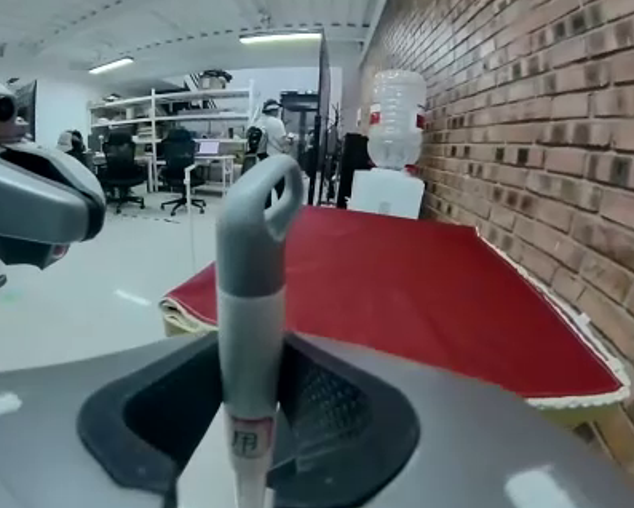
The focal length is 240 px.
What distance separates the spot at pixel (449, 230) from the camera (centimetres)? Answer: 68.5
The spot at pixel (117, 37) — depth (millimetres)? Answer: 2092
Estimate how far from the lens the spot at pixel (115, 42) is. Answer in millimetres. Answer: 2223
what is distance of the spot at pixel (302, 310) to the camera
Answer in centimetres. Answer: 28.9
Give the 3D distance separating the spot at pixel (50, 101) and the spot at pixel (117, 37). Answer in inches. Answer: 71.0
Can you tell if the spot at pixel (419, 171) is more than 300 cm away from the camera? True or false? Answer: false
